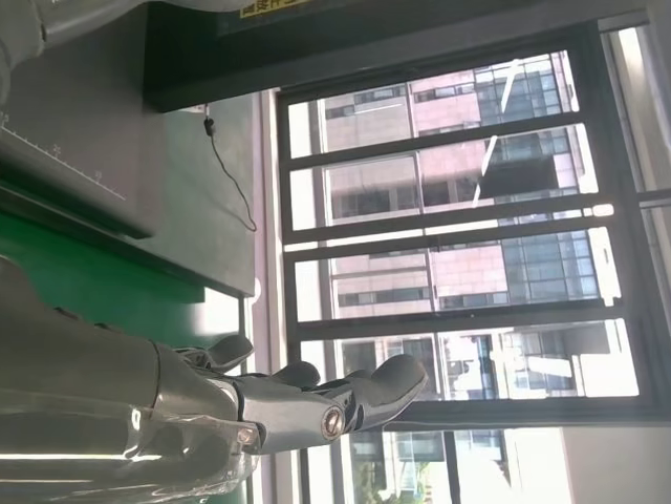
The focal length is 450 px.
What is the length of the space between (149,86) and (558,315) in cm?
229.6

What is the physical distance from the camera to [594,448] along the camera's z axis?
208.8 cm

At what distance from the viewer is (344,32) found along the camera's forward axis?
0.420m

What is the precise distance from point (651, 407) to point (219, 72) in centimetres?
240.0

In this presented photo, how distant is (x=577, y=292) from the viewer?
7.544ft

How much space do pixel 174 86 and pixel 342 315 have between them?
2245 mm

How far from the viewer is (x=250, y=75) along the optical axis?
1.440 ft

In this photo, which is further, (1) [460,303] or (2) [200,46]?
(1) [460,303]

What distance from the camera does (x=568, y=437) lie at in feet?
7.000

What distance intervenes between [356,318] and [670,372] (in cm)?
146.1

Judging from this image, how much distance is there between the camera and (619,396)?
214.9cm

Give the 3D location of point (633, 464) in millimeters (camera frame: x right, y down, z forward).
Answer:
(1291, 923, 2028)

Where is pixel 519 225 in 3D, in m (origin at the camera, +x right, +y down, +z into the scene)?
(0.965, -0.140, 2.452)

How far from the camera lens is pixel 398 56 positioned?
0.424 m

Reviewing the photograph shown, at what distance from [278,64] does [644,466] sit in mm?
2371

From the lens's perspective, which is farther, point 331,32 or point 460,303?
point 460,303

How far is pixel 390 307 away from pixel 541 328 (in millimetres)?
761

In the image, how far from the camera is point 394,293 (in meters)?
2.566

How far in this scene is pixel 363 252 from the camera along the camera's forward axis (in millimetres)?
2668

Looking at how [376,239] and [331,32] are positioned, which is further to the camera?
[376,239]

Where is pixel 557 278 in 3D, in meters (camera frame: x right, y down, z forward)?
(1.109, 0.136, 2.342)
